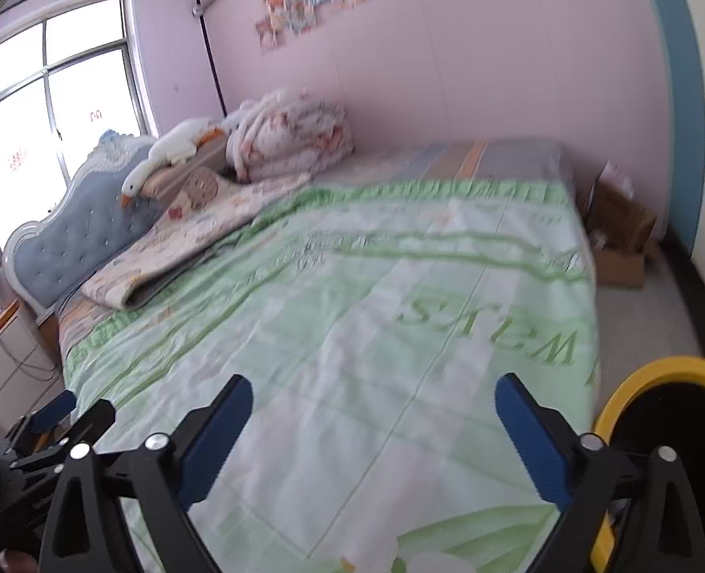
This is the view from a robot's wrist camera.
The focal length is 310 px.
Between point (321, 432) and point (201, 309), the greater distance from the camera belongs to point (201, 309).
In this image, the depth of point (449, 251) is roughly 0.494m.
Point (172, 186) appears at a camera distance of 1.398m.
